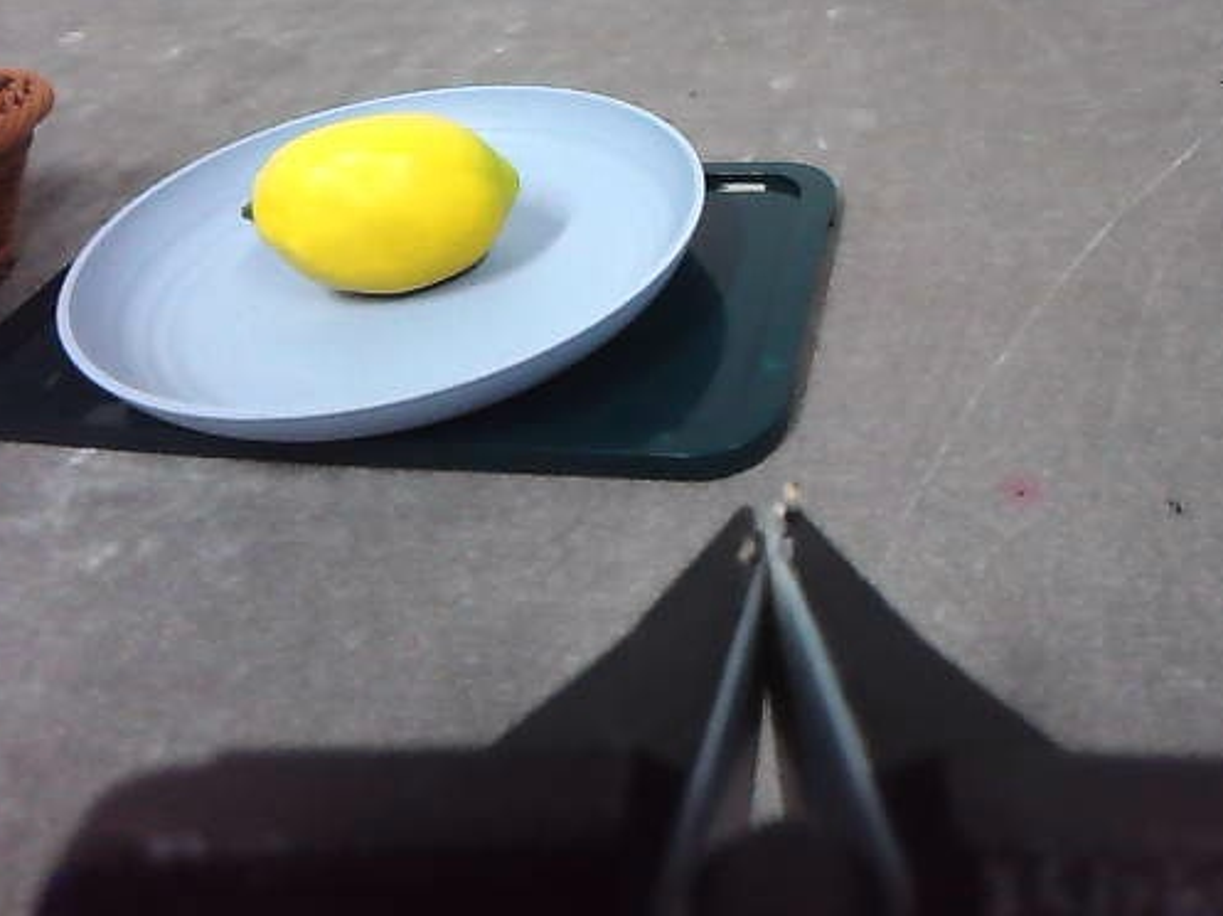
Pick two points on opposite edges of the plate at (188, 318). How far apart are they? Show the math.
Actual size ≈ 18.9 cm
Opposite edges: (64, 345), (701, 186)
Apparent size = sqrt((701 - 64)^2 + (345 - 186)^2) = 657 px
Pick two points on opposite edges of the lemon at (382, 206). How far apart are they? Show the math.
Actual size ≈ 5.5 cm
Opposite edges: (382, 114), (382, 291)
Apparent size = 291 - 114 = 177 px
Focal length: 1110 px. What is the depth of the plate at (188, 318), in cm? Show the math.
Distance = focal length * actual size / apparent size = 1110 * 18.9 / 657 = 31.9 cm
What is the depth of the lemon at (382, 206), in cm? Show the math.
Distance = focal length * actual size / apparent size = 1110 * 5.5 / 177 = 34.5 cm
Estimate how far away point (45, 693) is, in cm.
25.6
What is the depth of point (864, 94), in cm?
47.5
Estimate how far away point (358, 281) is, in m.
0.345
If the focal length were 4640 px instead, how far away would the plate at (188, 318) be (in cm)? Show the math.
Distance = focal length * actual size / apparent size = 4640 * 18.9 / 657 = 133.5 cm
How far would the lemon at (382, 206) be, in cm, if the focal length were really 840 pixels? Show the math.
Distance = focal length * actual size / apparent size = 840 * 5.5 / 177 = 26.1 cm
